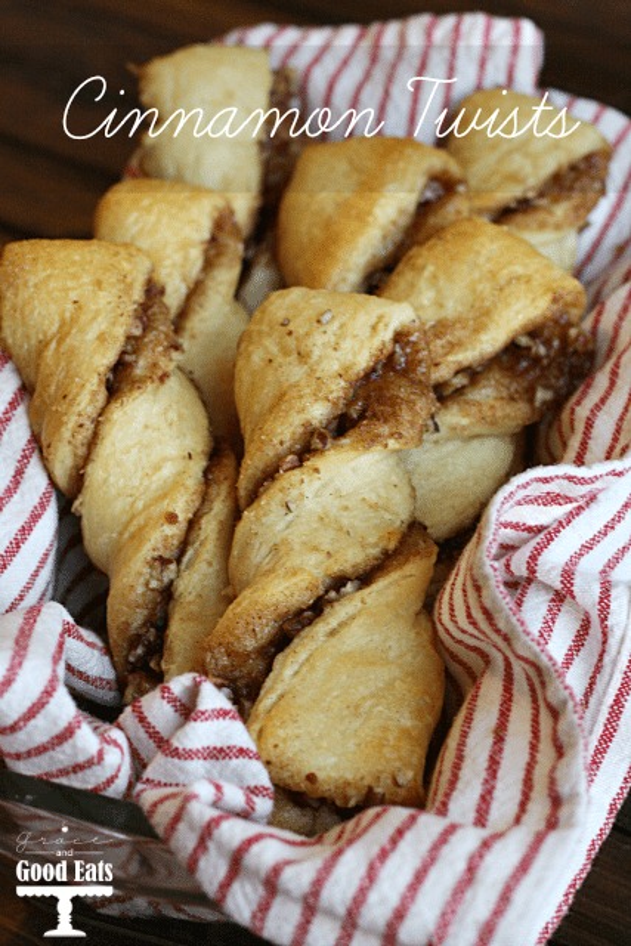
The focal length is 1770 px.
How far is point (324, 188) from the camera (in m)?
0.48
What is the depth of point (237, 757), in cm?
36.3
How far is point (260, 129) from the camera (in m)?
0.50
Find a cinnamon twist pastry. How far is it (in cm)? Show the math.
Pixel: (330, 523)
Edge pixels: (325, 293), (343, 803)
Size in the image = sqrt((343 - 325)**2 + (803 - 293)**2) = 510 px
Physical size ~ 11.5 cm
Depth = focal length * physical size / size in the image = 1770 * 11.5 / 510 = 39.9 cm
